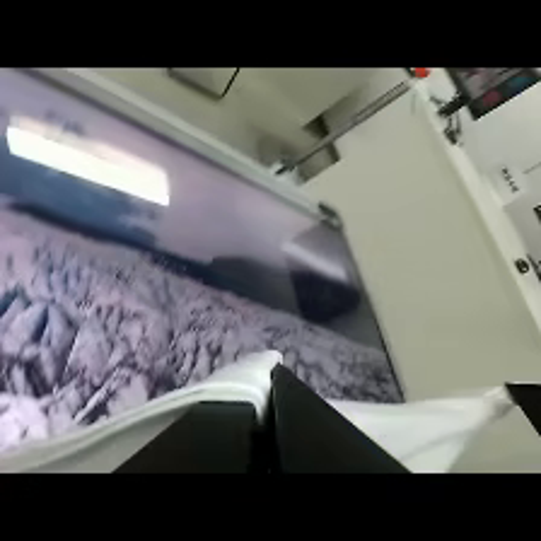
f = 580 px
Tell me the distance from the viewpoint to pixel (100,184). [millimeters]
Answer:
807
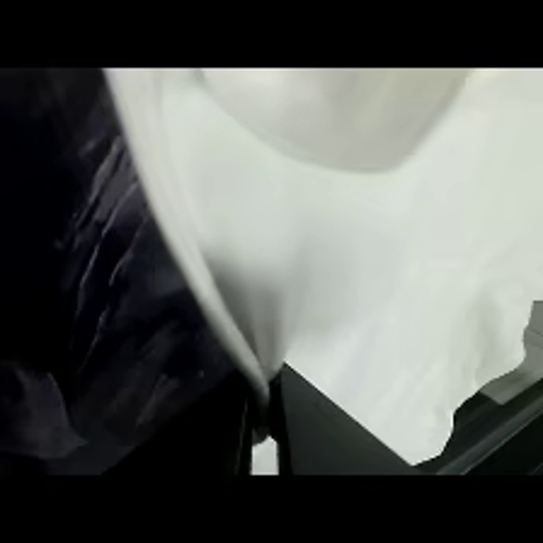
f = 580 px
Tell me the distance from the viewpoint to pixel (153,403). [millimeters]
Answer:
182
